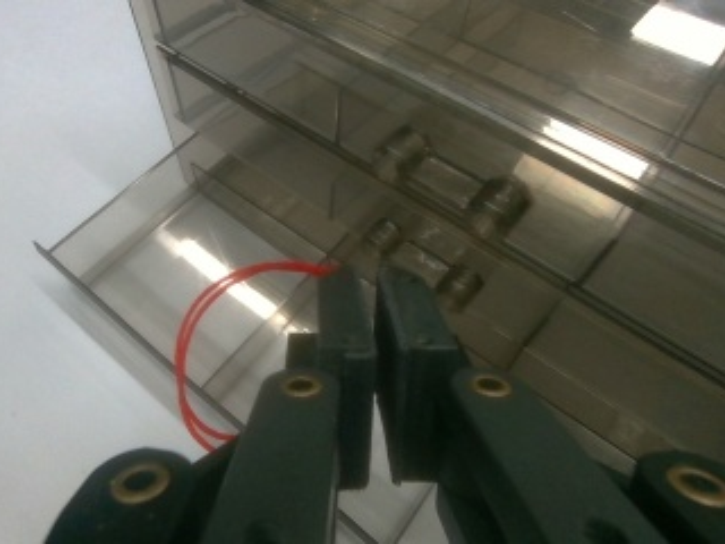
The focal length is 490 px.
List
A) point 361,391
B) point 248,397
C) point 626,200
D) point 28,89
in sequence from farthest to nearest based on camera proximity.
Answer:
point 28,89, point 248,397, point 626,200, point 361,391

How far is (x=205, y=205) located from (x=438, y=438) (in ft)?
0.535

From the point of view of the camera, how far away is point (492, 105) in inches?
4.06

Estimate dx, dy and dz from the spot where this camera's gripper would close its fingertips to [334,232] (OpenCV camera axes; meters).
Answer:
(-0.010, -0.021, 0.065)

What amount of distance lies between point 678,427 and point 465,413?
93 millimetres

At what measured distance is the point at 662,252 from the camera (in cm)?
10.0

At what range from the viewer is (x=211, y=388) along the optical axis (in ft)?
0.554

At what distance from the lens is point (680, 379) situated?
0.118m

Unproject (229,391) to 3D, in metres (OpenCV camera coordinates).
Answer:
(-0.047, 0.042, 0.169)

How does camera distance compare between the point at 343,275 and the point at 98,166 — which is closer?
the point at 343,275

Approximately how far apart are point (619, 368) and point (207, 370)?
128mm

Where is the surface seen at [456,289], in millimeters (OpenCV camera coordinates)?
(25, 5, 136)

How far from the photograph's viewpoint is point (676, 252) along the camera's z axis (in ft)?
0.324

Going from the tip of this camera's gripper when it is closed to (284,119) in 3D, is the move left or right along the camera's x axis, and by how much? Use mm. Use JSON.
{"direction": "left", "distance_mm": 23}

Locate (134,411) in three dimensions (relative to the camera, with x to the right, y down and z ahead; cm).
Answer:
(-7.9, 4.8, 16.3)

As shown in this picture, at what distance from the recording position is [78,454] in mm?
154

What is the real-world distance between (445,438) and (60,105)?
0.843 feet

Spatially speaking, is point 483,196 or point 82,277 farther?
point 82,277

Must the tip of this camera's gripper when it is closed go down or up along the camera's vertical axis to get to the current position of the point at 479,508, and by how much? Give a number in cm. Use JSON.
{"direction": "down", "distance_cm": 2.4}

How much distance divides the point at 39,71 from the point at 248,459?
28.2cm

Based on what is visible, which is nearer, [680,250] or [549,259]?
[680,250]

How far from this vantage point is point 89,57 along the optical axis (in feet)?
0.843

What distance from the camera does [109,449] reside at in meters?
0.156

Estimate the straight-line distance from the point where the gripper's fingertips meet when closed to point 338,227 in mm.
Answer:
65

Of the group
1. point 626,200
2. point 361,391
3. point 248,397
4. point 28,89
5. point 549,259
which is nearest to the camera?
point 361,391

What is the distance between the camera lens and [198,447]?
159 mm

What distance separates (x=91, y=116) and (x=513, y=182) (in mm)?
217
